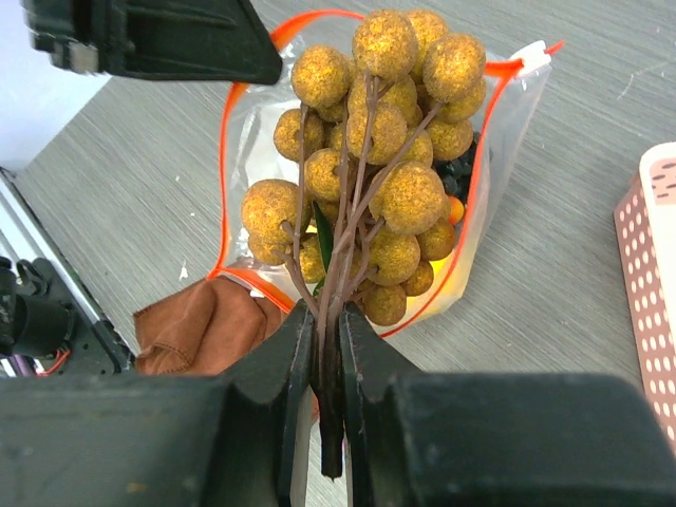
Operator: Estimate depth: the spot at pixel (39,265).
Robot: Looks like 19.9 inches.
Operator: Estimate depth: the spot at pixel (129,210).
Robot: Looks like 19.9 inches.
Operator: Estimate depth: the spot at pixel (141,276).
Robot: Looks like 18.6 inches.
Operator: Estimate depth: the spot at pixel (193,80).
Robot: Looks like 6.9 inches.
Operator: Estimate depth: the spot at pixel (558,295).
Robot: Looks like 13.8 inches.
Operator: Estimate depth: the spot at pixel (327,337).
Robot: Looks like 4.7 inches.
